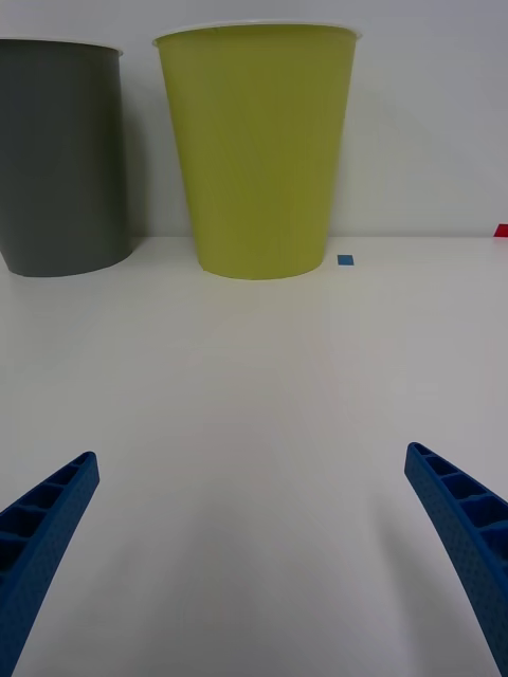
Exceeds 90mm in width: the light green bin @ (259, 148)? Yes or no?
yes
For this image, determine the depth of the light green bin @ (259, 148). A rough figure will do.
389mm
